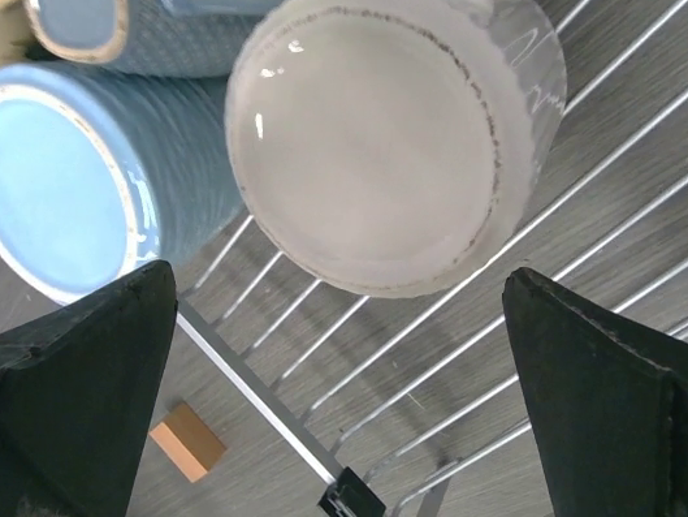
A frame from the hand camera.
Measured side to side, is the pale orange block at (193, 448) larger than 1.6 cm?
yes
What's the span of the pale orange block at (193, 448) along its longest direction? (Unit: centimeters)
5.0 cm
As seen in the photo, which lies farther from the camera: the light blue cup at (94, 177) or the pale orange block at (193, 448)?
the pale orange block
What is the depth value of the white mug at (396, 97)? (Unit: centimeters)
13.8 cm
